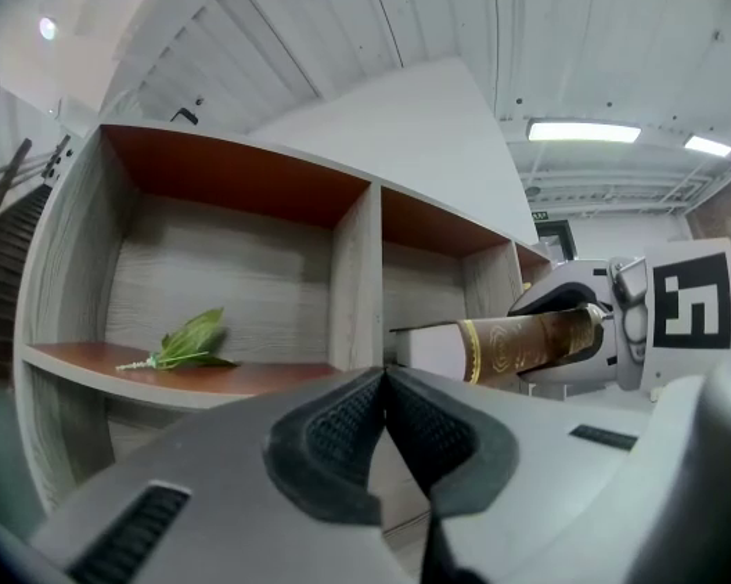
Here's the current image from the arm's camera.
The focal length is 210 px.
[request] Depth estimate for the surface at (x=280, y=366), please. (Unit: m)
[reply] 0.242
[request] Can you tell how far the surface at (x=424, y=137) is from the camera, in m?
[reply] 0.814
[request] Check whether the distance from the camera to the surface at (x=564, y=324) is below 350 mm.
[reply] Yes
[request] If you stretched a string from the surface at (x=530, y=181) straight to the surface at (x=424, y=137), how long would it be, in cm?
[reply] 190.9
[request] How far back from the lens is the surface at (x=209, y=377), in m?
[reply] 0.155
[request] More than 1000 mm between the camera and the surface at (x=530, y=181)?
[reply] Yes
